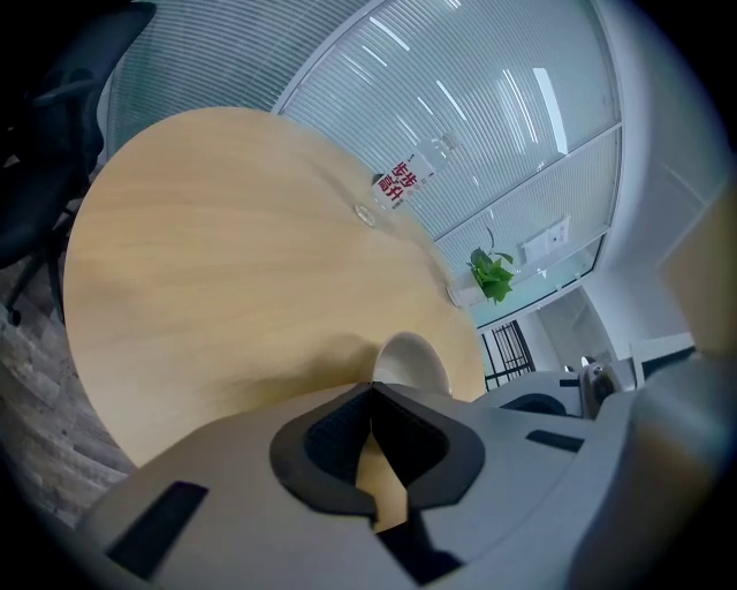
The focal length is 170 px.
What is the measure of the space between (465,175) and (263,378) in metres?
1.071

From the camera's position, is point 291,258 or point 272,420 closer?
point 272,420

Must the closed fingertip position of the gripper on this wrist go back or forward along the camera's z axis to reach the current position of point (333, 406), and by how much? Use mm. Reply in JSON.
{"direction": "back", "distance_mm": 32}

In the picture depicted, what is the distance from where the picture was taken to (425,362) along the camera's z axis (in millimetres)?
170

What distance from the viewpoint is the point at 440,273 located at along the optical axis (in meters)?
0.586

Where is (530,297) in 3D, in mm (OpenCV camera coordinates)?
(1966, 28, 1653)

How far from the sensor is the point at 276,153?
0.238m

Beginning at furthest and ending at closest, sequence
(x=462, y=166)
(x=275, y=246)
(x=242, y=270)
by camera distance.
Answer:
(x=462, y=166) > (x=275, y=246) > (x=242, y=270)

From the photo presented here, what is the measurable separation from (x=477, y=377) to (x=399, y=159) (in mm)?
895

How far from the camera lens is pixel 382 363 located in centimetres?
15.8

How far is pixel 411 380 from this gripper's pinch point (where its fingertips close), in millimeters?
82

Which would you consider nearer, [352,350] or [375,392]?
[375,392]

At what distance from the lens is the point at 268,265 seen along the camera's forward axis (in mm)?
147

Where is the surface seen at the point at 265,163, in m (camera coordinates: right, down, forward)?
(-0.156, -0.203, 0.205)

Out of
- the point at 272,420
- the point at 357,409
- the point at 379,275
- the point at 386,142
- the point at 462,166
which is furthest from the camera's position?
the point at 462,166

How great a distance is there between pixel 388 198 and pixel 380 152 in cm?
58.0

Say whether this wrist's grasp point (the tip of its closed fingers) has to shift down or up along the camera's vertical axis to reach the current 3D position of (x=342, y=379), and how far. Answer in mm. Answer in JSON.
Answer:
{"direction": "down", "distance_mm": 22}

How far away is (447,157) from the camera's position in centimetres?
23.8

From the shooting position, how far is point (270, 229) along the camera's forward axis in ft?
0.539

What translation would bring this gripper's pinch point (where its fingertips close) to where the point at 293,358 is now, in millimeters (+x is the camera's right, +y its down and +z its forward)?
(-66, -4, 16)

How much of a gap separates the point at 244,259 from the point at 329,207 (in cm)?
18.5

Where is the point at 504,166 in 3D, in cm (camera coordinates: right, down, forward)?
(71.8, -67.6, 64.2)

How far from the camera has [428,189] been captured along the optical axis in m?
0.785

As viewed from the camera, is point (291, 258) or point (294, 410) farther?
point (291, 258)

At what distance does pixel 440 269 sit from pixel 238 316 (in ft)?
2.079

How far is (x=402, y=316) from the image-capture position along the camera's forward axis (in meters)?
0.268

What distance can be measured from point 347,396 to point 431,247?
27.75 inches
